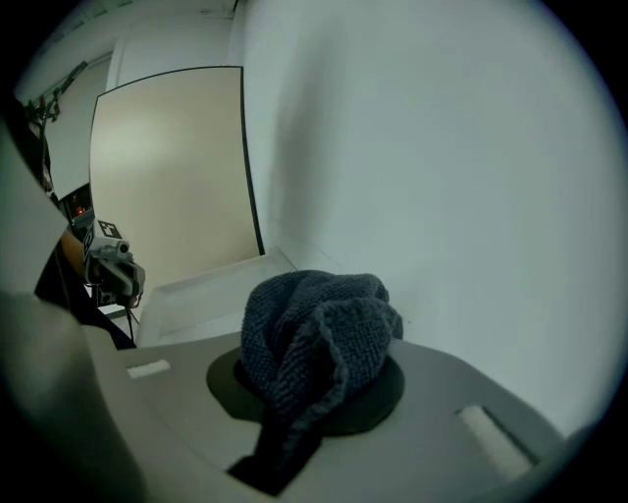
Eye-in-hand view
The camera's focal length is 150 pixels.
Q: depth of the point at x=398, y=171
A: 5.2 inches
Q: which of the point at x=275, y=246 and the point at x=275, y=155 does the camera see from farther away
A: the point at x=275, y=246
Q: Depth estimate for the point at x=346, y=173, please.
A: 7.6 inches
Q: What's the distance to the point at x=221, y=194 from the camera position?
A: 26.1 inches
Q: Give the depth of the point at x=408, y=146 relative to the camera.
A: 4.5 inches
